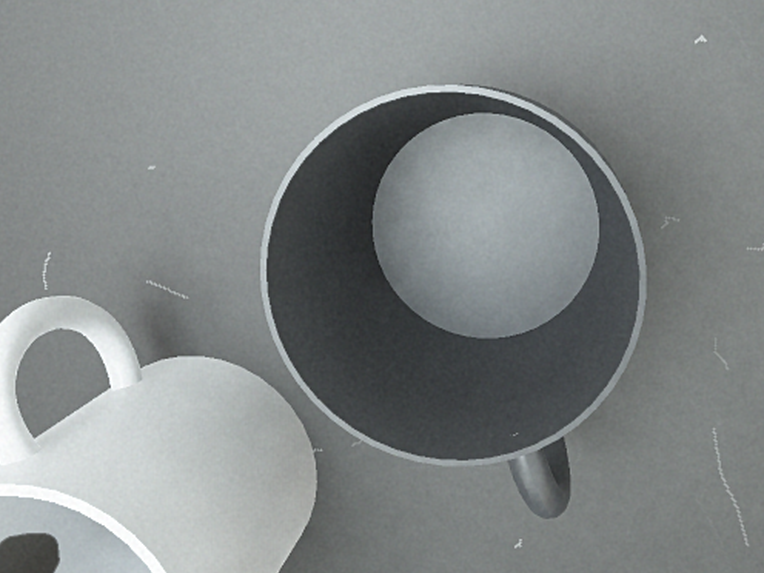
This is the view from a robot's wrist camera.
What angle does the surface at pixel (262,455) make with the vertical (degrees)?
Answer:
0 degrees
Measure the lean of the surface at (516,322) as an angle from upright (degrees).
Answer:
90 degrees
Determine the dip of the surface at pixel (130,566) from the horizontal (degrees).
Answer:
90 degrees
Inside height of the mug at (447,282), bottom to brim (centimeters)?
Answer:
7.7 centimetres
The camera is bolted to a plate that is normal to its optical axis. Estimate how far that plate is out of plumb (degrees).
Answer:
71 degrees
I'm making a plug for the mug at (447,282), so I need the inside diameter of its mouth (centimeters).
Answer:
9.1 centimetres
